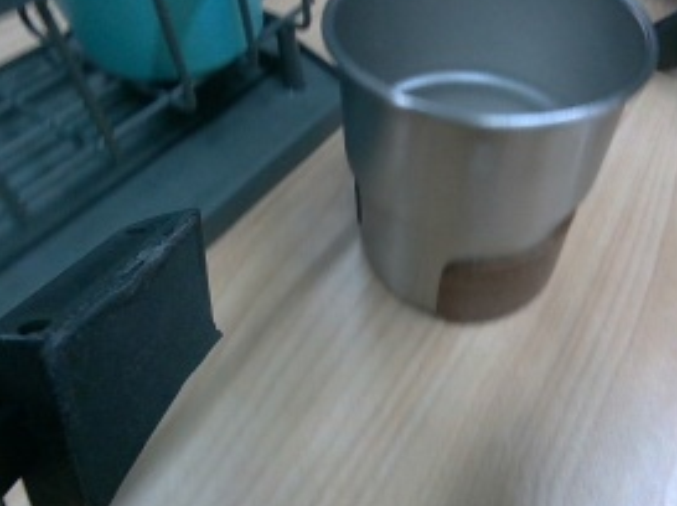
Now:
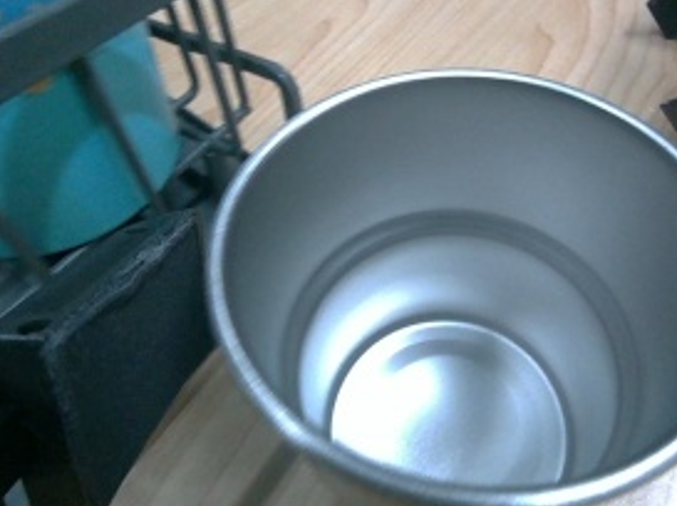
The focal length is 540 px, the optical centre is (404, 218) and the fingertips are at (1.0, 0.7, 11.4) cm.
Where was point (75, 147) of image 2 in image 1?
out of view
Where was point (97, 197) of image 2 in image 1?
[216, 35]
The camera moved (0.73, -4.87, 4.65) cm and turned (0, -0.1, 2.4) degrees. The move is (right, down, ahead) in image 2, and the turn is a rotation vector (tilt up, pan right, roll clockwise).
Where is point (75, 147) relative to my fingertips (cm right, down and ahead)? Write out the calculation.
In image 1: out of view, so can't triangulate
Depth ≈ 10.6 cm
Right of the camera = (x - centre x) · depth / focal length = (75 - 404) · 10.6 / 540 = -6.5 cm
Down from the camera = (y - centre y) · depth / focal length = (147 - 218) · 10.6 / 540 = -1.4 cm
Offset = (right, down, depth) - fingertips = (-6.5, -1.4, 10.6) - (1.0, 0.7, 11.4) = (-7.5, -2.1, -0.8) cm
Between the fingers? no
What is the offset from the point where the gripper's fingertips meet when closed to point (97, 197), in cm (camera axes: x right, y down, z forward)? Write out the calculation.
In image 1: (216, 35)
Lens distortion: small
Corrected for the turn = (216, 35) rotated by (0, 0.1, -2.4) degrees = (210, 43)
Disparity in y = 43 - 197 = -154 px
Pixels from centre = 43 - 218 = -175 px
Depth = (focal length · move down - pixels from centre · move ahead) / disparity = (540 · (-4.87) - (-175) · 4.65) / (-154) = (-2629.8 - (-813.75)) / (-154) = -1816.05 / (-154) = 11.8 cm
Right of the camera = (x - centre x) · depth / focal length = (97 - 404) · 11.8 / 540 = -6.7 cm
Down from the camera = (y - centre y) · depth / focal length = (197 - 218) · 11.8 / 540 = -0.5 cm
Offset = (right, down, depth) - fingertips = (-6.7, -0.5, 11.8) - (1.0, 0.7, 11.4) = (-7.7, -1.2, 0.4) cm
Between the fingers? no
